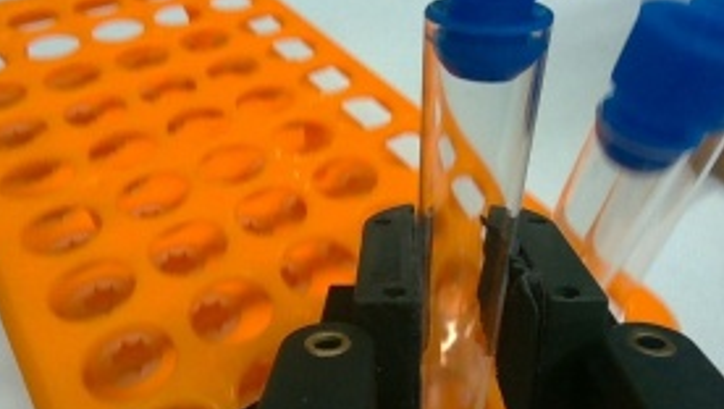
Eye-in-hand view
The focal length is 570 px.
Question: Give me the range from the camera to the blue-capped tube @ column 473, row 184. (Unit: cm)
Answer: Along the camera's viewing axis, the blue-capped tube @ column 473, row 184 is 6.7 cm out.

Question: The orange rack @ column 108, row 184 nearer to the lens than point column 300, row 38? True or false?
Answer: True.

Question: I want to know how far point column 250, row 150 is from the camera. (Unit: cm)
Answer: The camera is separated from point column 250, row 150 by 16.9 cm.

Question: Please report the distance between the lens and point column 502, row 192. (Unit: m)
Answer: Seen from the camera, point column 502, row 192 lies at a depth of 0.069 m.

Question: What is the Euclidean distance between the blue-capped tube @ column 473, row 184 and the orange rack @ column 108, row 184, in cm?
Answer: The Euclidean distance from the blue-capped tube @ column 473, row 184 to the orange rack @ column 108, row 184 measures 12.0 cm.

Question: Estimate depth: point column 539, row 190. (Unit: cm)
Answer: The camera sees point column 539, row 190 at a depth of 22.8 cm.

